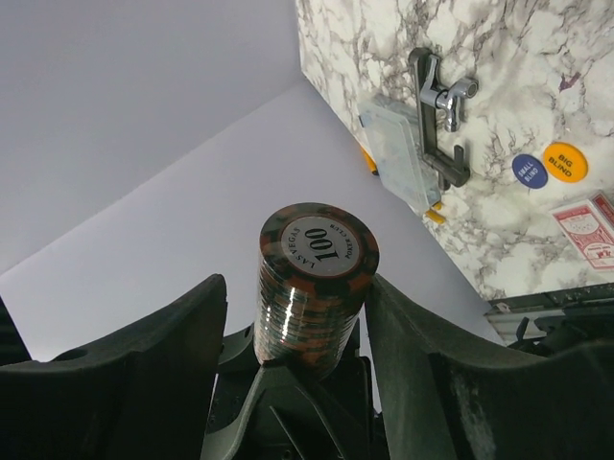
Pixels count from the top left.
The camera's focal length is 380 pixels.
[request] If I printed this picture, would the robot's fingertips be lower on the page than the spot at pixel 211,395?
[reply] No.
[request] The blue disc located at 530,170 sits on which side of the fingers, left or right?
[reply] The answer is right.
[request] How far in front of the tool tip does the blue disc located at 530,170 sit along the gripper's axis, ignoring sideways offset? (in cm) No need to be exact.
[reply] 27 cm.
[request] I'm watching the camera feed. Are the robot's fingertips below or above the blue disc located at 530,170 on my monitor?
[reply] In the picture, the robot's fingertips are below the blue disc located at 530,170.
